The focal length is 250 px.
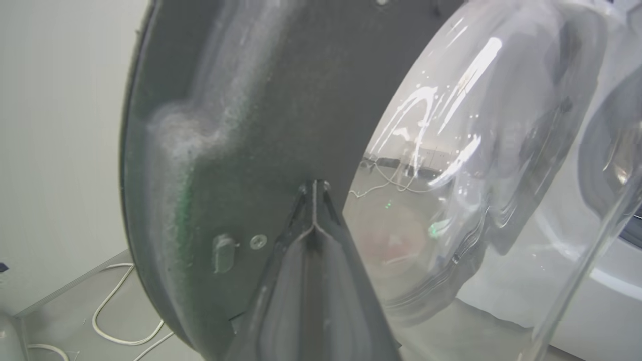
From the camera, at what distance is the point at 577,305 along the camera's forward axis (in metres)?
0.419
